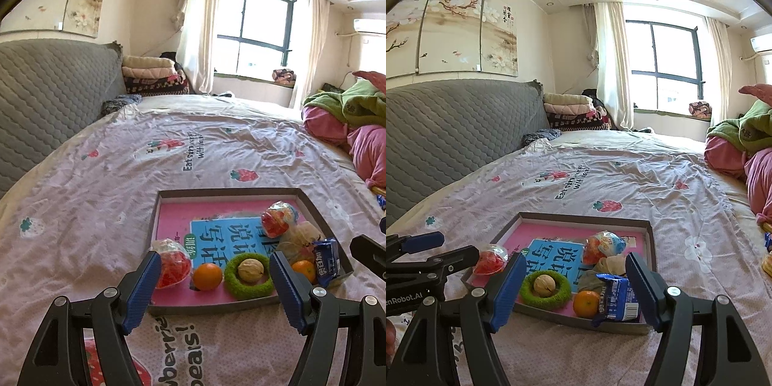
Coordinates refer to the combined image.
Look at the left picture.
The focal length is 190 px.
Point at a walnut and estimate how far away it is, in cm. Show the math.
Location: (251, 270)
Edge pixels: (237, 271), (264, 271)
Apparent size = 264 - 237 = 27 px
Physical size ≈ 3.6 cm
Depth = focal length * physical size / apparent size = 190 * 3.6 / 27 = 25.3 cm
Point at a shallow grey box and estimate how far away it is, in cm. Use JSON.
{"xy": [229, 192], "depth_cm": 37.5}
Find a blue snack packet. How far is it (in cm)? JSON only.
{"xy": [327, 264], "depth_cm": 21.2}
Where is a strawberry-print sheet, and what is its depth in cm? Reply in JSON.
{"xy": [159, 153], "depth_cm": 50.9}
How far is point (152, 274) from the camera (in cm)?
9.7
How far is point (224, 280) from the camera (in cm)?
24.6
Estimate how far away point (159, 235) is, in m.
0.301
